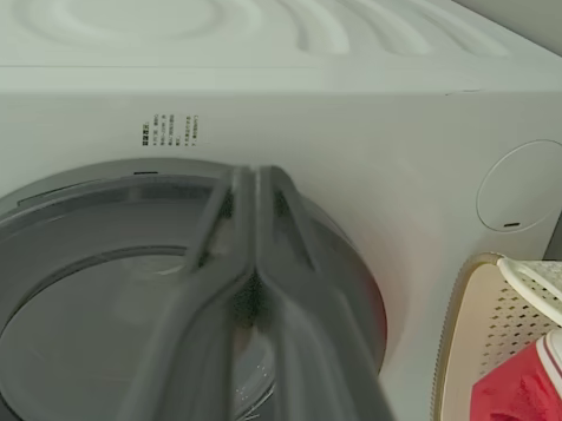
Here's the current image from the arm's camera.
Question: Measure the straight-line distance from the spot at pixel (422, 372) to the spot at pixel (157, 193). Measure in millimeters.
Answer: Approx. 385 mm

Question: In the actual world, the spot at pixel (366, 197) is how far from the spot at pixel (187, 98)? Measure in millimeters.
Answer: Approx. 183 mm

Question: In three-dimensional space, how far apart are the spot at pixel (139, 203) and the spot at pixel (399, 198)? Measure in millimeters.
Answer: Approx. 231 mm

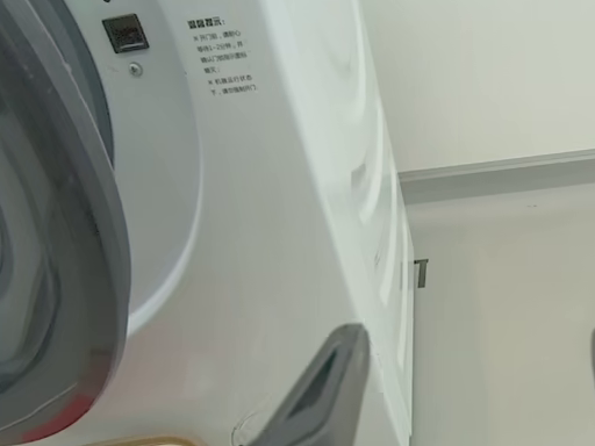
Question: Measure the straight-line distance from the spot at pixel (506, 179) to the white washing machine @ (273, 163). Measure in millimeters.
Answer: Approx. 836 mm

Question: In the actual world, the spot at pixel (334, 236) is how far from the spot at pixel (552, 152)? Measure in millimeters.
Answer: Approx. 701 mm

Question: In three-dimensional space, how far apart are the spot at pixel (474, 371) and the spot at pixel (360, 242)? Measure in millimeters.
Answer: Approx. 294 mm

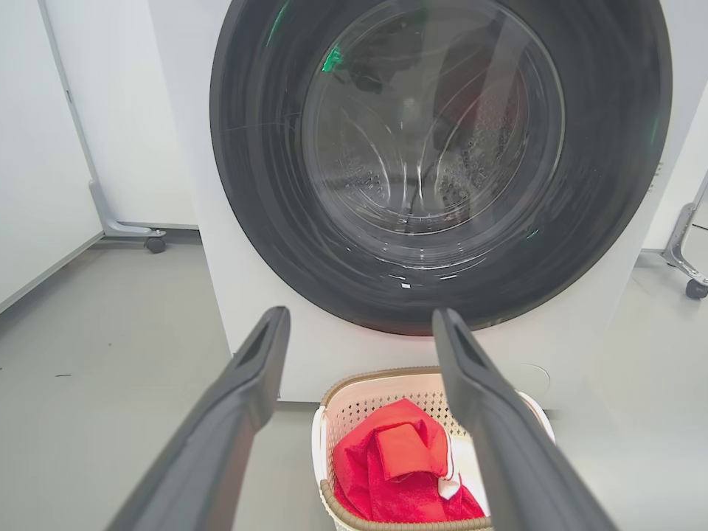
Question: Measure the straight-line distance from the spot at pixel (386, 217) to the steel drum @ (477, 154). Measure in millimeters.
Answer: Approx. 133 mm

Question: In the actual world, the spot at pixel (510, 119) is how far from the spot at pixel (110, 25)? Measure in millimeters.
Answer: Approx. 968 mm

Question: In three-dimensional space, how far apart are the spot at pixel (650, 145) and the spot at pixel (631, 448)? Measure in millimeters.
Answer: Approx. 508 mm

